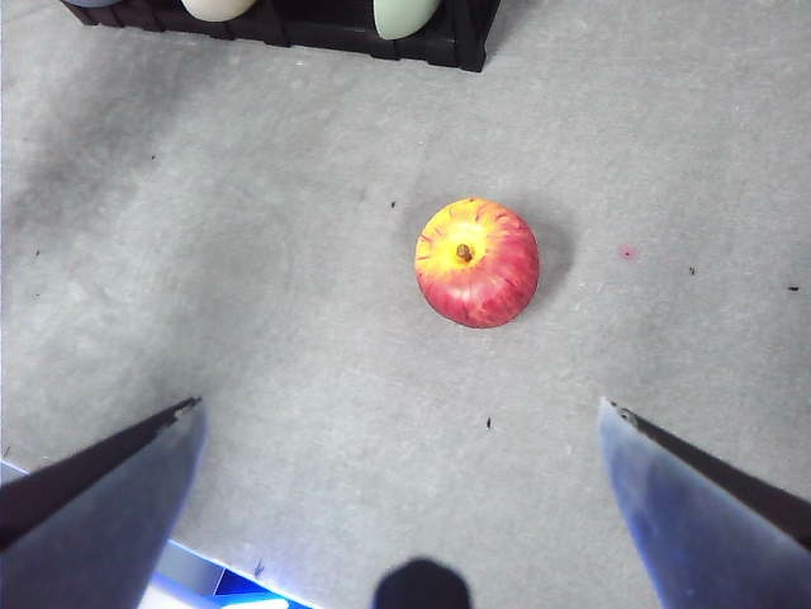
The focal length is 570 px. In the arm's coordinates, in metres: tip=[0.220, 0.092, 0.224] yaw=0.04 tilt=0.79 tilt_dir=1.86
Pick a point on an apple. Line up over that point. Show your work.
Apple: pixel (477, 264)
Spot straight below the gripper: (500, 488)
Gap right in the image ~ -0.002 m
Gap up in the image ~ 0.109 m
Image right, in the arm's axes = (cos(yaw), sin(yaw)) = (cos(0.04), sin(0.04)) = (0.999, 0.040)
Image up, in the arm's axes = (-sin(yaw), cos(yaw)) = (-0.040, 0.999)
Move = gap right * image right + gap up * image up = -0.002 * (0.999, 0.040) + 0.109 * (-0.040, 0.999) = (-0.006, 0.109) m
New position = tip + move = (0.220, 0.092) + (-0.006, 0.109) = (0.214, 0.201) m
Distance to move = sqrt((-0.006)**2 + 0.109**2) = 0.109 m
Lined up before moving (within 0.02 m)? 0.109 >= 0.02, so no
